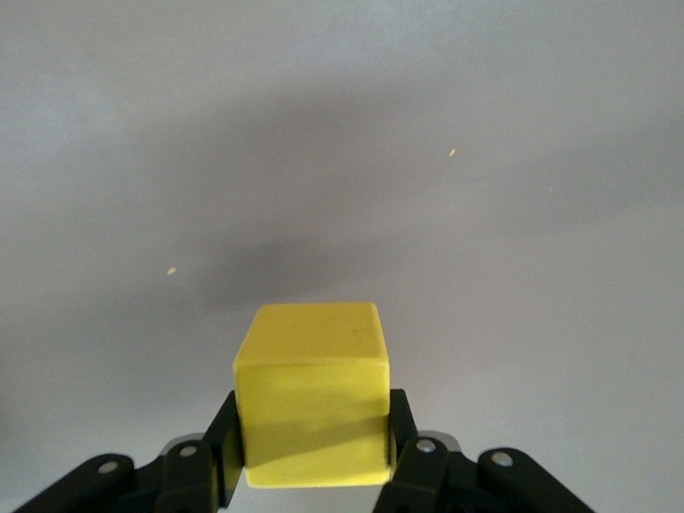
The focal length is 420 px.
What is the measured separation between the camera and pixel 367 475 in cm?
13.8

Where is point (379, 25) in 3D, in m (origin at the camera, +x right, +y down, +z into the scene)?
(0.023, -0.154, 0.271)

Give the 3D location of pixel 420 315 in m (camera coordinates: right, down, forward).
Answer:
(0.068, 0.051, 0.369)

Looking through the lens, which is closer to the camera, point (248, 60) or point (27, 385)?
point (248, 60)

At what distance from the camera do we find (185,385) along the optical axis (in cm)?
41.2

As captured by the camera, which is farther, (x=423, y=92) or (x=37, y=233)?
(x=37, y=233)

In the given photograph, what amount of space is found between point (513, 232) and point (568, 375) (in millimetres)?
168

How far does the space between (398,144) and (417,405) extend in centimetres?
26.1

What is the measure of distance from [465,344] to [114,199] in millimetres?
326

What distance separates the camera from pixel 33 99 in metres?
0.296

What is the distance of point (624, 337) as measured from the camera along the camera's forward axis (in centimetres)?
37.5

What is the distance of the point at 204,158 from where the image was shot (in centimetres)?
31.2

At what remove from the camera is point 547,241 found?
1.100ft

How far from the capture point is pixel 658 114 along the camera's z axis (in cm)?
29.1

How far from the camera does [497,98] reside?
28.8 centimetres

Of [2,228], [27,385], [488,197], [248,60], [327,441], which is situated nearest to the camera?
[327,441]

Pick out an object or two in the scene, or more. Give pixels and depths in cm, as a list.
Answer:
- block (309, 389): 13.0 cm

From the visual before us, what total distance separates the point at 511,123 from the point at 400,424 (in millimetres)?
246
